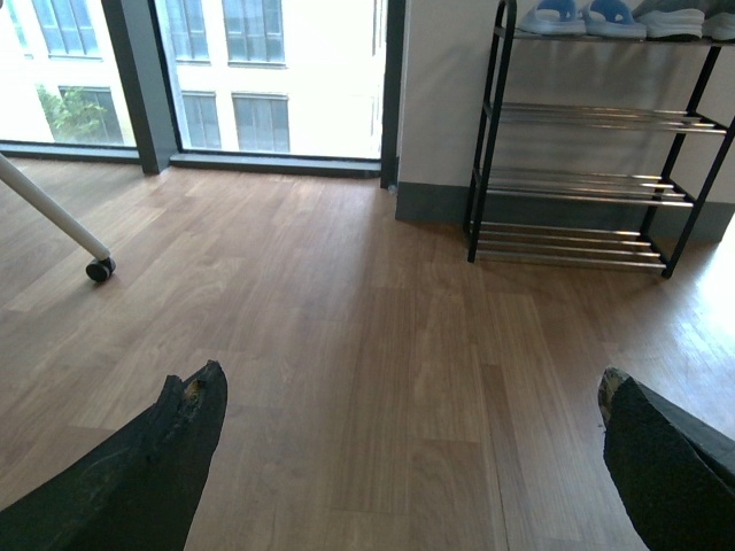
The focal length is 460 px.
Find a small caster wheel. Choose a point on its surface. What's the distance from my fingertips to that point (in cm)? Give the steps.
Where the fingertips would meet: pixel (407, 379), depth ≈ 10.2 cm
Small caster wheel: pixel (100, 270), depth ≈ 106.5 cm
Ahead = object depth − fingertip depth = 106.5 − 10.2 = 96.3 cm
Right of the fingertips ≈ -63.2 cm
Down from the fingertips ≈ -5.0 cm
Total distance = √(ahead² + right² + down²) = √(96.3² + (-63.2)² + (-5.0)²) = 115.3 cm
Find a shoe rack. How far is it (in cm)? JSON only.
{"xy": [626, 247], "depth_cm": 122.4}
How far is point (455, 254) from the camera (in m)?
1.187
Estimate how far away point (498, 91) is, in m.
0.952
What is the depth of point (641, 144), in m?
1.151
